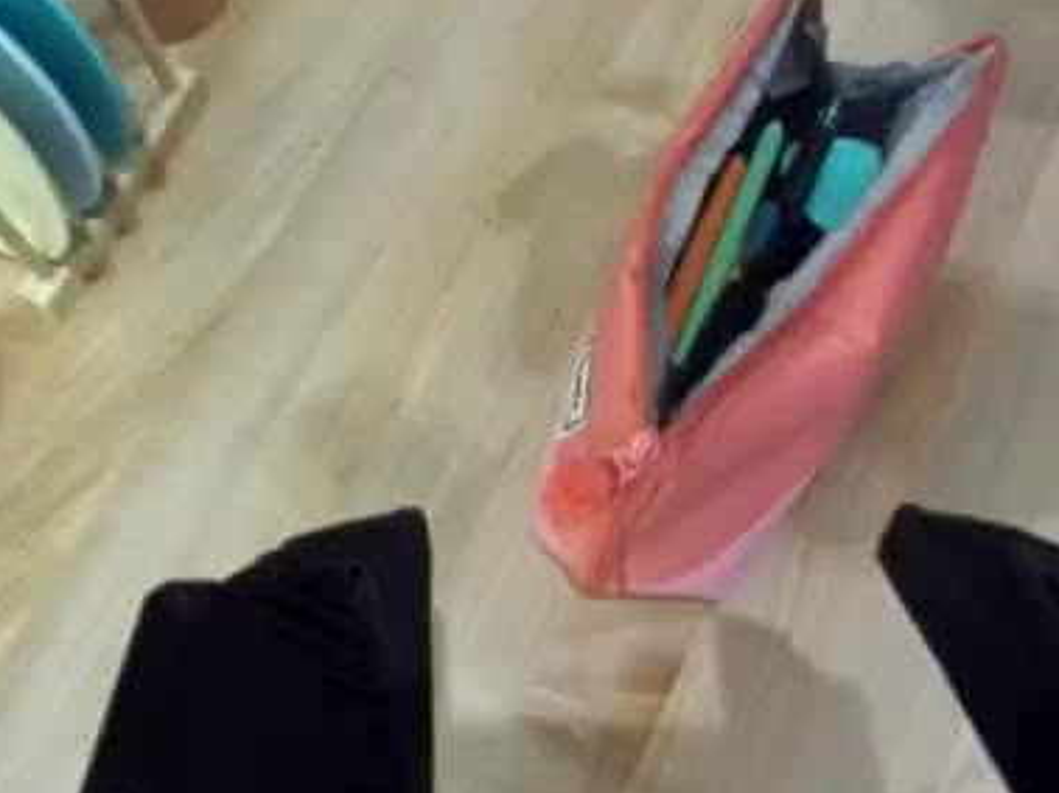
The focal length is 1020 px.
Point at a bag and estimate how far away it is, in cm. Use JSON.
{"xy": [679, 466], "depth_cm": 30.3}
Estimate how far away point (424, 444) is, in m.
0.403
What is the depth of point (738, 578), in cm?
37.0
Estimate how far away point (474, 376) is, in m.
0.410
